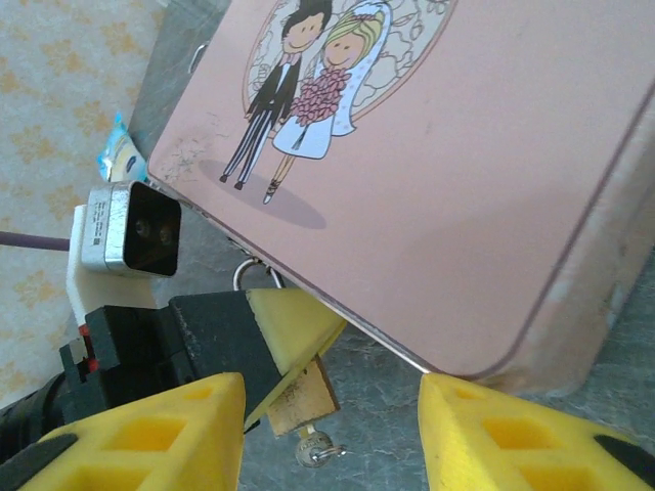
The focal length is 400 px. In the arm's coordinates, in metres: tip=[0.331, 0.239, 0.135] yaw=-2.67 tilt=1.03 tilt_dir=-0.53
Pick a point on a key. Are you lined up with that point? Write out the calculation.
Key: at (315, 447)
Where the gripper would land, going straight down: (381, 392)
Error right in the image ≈ -0.064 m
Error up in the image ≈ -0.021 m
Image right, in the arm's axes = (cos(yaw), sin(yaw)) = (cos(-2.67), sin(-2.67)) = (-0.891, -0.454)
Image up, in the arm's axes = (-sin(yaw), cos(yaw)) = (0.454, -0.891)
Move = error right × image right + error up × image up = -0.064 × (-0.891, -0.454) + (-0.021) × (0.454, -0.891) = (0.047, 0.048) m
New position = tip + move = (0.331, 0.239) + (0.047, 0.048) = (0.378, 0.287) m
Length of the move = √(0.047² + 0.048²) = 0.067 m
Lined up (within 0.02 m)? 0.067 ≥ 0.02, so no
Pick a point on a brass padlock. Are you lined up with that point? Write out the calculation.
Brass padlock: at (299, 401)
Where the gripper would land, going straight down: (381, 392)
Error right in the image ≈ -0.064 m
Error up in the image ≈ -0.004 m
Image right, in the arm's axes = (cos(yaw), sin(yaw)) = (cos(-2.67), sin(-2.67)) = (-0.891, -0.454)
Image up, in the arm's axes = (-sin(yaw), cos(yaw)) = (0.454, -0.891)
Move = error right × image right + error up × image up = -0.064 × (-0.891, -0.454) + (-0.004) × (0.454, -0.891) = (0.055, 0.033) m
New position = tip + move = (0.331, 0.239) + (0.055, 0.033) = (0.386, 0.272) m
Length of the move = √(0.055² + 0.033²) = 0.064 m
Lined up (within 0.02 m)? 0.064 ≥ 0.02, so no
